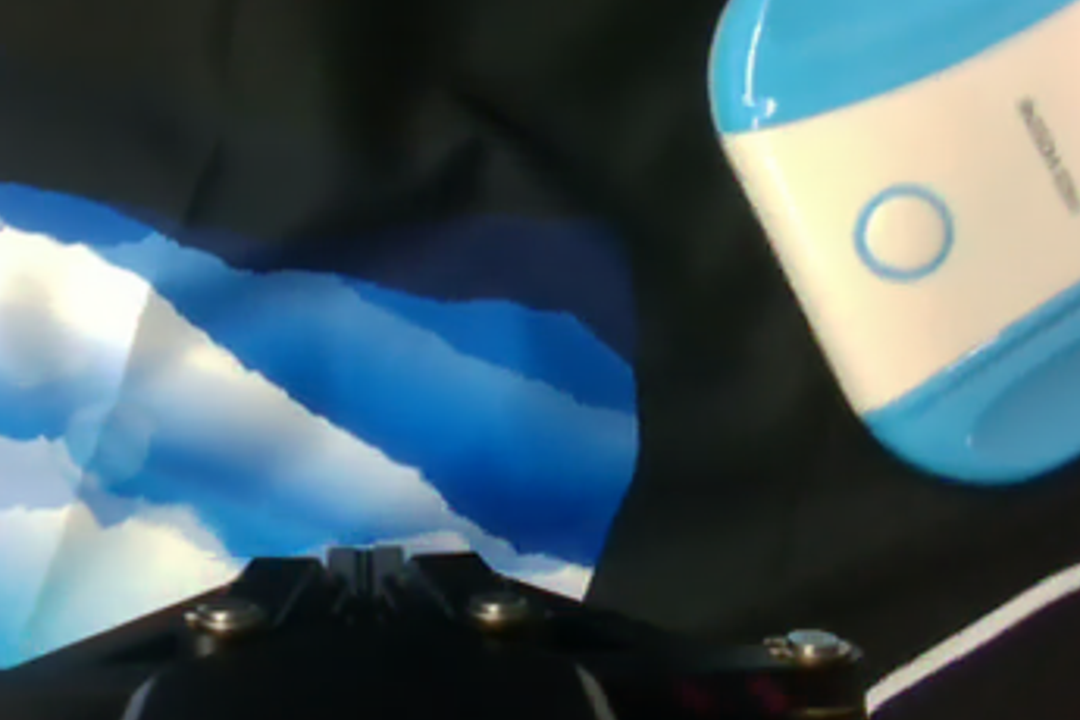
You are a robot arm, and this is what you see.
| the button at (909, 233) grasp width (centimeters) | 2.7 |
